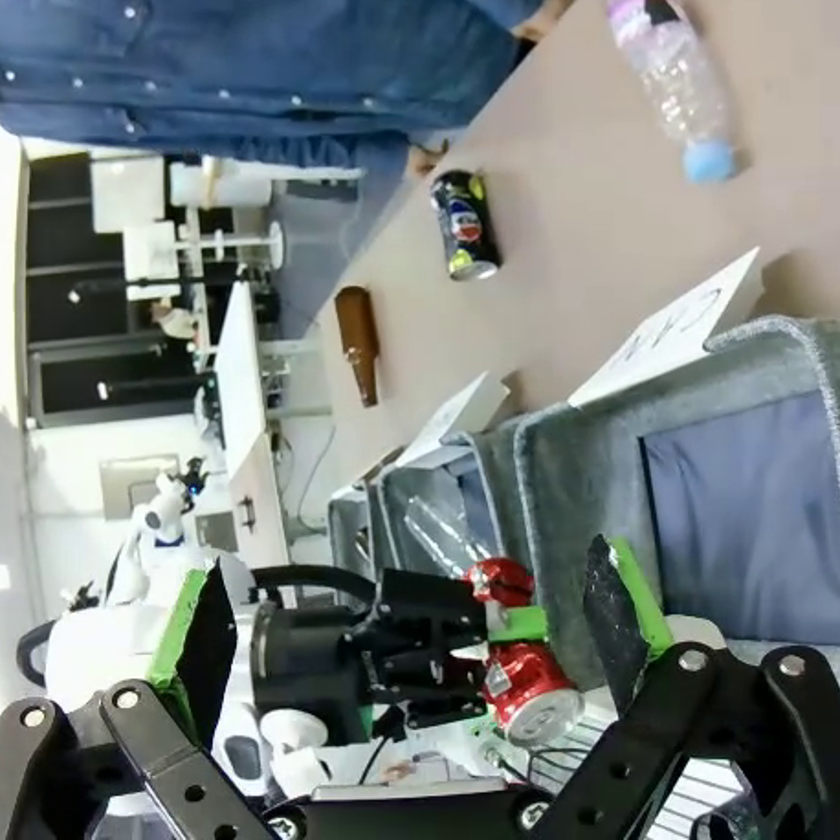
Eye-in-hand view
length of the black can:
11.9 cm
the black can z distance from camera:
67.8 cm
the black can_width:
5.3 cm
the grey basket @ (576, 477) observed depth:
51.6 cm
